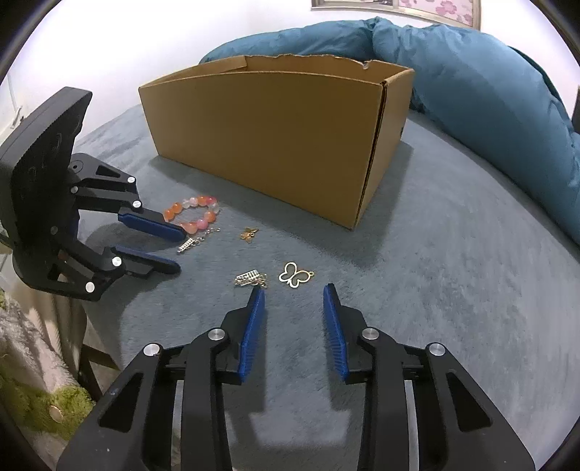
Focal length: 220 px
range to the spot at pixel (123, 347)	10.5 cm.
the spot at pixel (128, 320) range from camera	11.8 cm.
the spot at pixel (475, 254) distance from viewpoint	15.0 cm.
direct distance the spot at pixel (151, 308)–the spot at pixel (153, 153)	25.5 cm.
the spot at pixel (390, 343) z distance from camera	7.1 cm.
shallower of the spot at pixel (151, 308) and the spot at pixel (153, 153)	The spot at pixel (151, 308).
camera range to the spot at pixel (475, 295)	12.7 cm.
